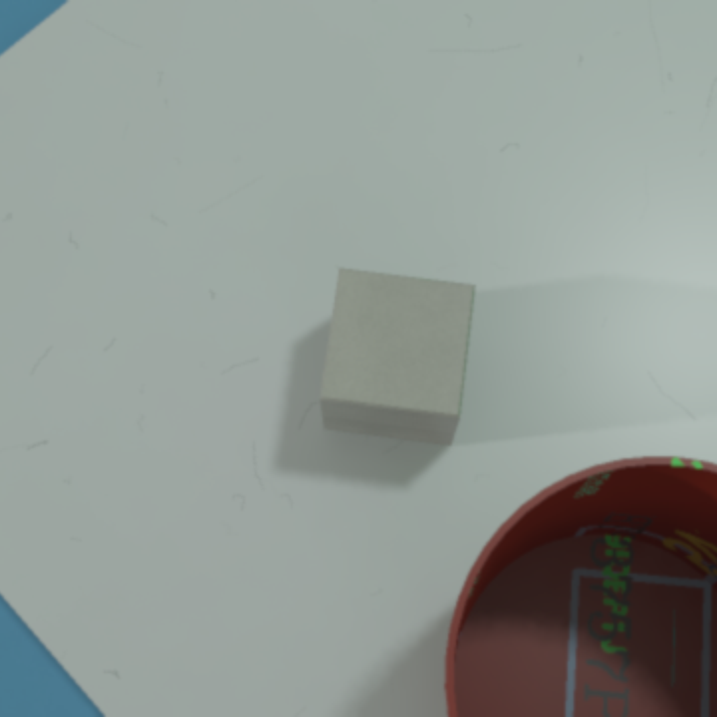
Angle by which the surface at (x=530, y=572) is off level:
0°
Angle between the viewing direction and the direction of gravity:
16°
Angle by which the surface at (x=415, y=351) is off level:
0°
